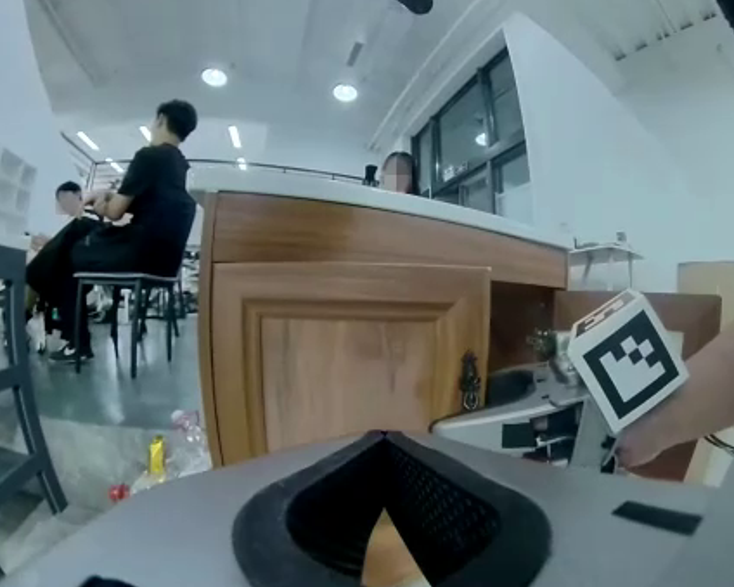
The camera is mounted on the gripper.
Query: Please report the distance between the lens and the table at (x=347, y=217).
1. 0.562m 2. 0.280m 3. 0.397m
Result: 2
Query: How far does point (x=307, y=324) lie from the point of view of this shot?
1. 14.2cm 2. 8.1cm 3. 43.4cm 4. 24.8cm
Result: 4
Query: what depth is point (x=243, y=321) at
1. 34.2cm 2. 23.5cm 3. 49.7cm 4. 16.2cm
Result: 2
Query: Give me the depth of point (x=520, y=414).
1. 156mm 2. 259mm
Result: 1
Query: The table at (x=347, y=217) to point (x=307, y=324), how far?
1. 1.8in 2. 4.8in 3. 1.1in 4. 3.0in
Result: 2
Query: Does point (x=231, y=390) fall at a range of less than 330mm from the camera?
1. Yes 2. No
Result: 1
